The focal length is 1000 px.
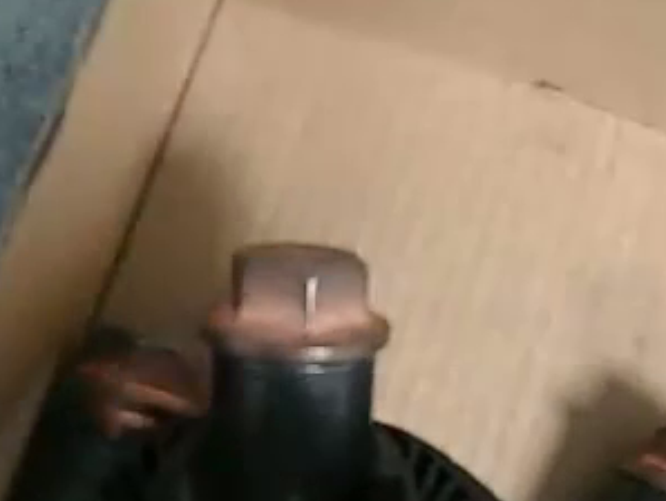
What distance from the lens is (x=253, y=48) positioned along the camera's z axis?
0.504ft

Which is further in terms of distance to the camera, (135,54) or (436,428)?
(436,428)

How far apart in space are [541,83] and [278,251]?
70 mm

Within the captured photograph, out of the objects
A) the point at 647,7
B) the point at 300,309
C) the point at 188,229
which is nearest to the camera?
the point at 300,309

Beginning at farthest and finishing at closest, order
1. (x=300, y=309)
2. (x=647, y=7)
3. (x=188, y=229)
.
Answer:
1. (x=188, y=229)
2. (x=647, y=7)
3. (x=300, y=309)

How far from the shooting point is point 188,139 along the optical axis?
15.1 centimetres

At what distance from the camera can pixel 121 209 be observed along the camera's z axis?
140mm

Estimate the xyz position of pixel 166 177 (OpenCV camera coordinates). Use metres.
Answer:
(-0.025, -0.011, 0.149)

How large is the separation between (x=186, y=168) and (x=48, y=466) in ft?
0.15

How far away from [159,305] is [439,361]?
4.1 cm

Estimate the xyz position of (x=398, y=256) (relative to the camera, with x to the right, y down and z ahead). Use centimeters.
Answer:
(1.0, 0.1, 14.9)

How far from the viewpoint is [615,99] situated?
15.1cm

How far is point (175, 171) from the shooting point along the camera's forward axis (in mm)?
149

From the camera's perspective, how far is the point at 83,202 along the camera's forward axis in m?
0.12

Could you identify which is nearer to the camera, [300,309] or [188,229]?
[300,309]

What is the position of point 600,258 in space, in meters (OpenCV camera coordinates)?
(0.040, 0.001, 0.151)

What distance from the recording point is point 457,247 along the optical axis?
150 millimetres

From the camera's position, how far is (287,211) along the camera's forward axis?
14.9 cm

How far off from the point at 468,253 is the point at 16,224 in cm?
7.2

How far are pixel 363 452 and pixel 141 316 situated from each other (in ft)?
0.17

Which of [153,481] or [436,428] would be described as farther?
[436,428]

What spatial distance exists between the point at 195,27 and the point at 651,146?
71 millimetres

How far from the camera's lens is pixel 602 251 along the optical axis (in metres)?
0.15
